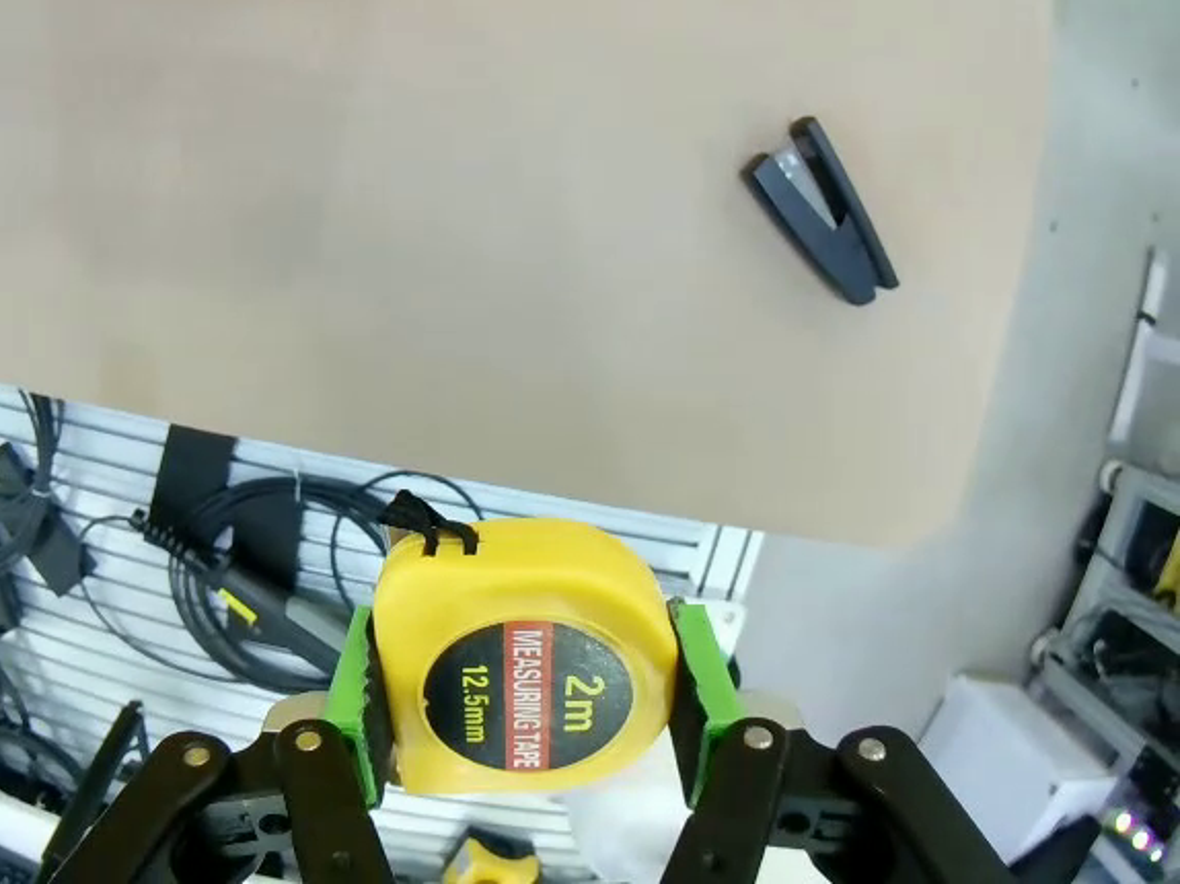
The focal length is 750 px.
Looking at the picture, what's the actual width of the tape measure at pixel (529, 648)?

4.9 centimeters, roughly.

